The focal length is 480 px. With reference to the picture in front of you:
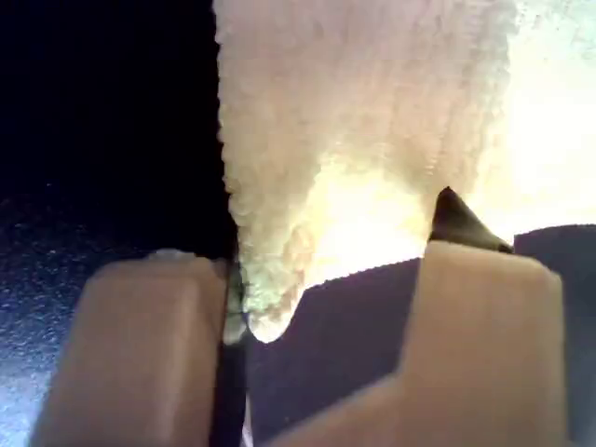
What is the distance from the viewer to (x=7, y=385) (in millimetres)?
167
